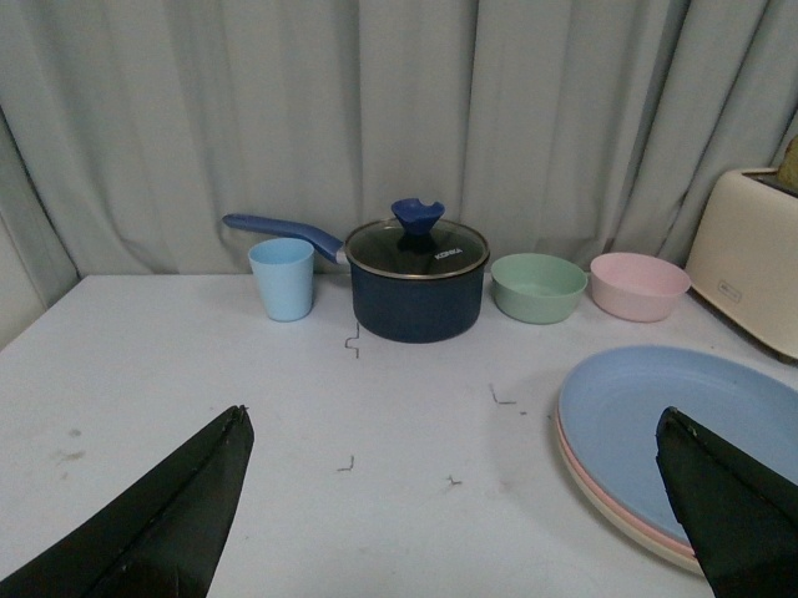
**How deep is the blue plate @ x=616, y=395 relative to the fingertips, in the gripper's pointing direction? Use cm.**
29.2

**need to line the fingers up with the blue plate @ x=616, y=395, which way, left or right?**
right

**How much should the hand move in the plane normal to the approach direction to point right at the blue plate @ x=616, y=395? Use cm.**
20.1 right, then 24.4 down

